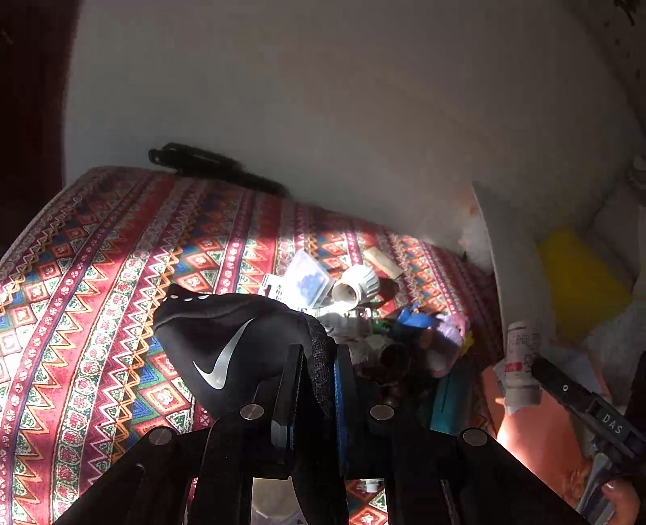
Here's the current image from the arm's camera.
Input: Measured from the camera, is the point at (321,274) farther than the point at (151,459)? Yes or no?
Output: Yes.
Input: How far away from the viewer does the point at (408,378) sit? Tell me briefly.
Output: Depth: 321 mm.
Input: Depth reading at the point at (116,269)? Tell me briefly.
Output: 298 mm.
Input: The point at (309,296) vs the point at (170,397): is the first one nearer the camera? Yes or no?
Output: No.
